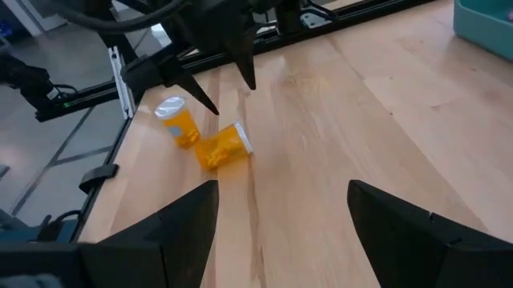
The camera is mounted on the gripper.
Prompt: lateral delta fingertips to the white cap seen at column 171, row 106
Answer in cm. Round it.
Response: It comes to 13 centimeters to the left.

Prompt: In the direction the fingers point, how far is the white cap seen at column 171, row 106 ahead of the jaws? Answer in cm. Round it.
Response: About 27 centimeters along the axis.

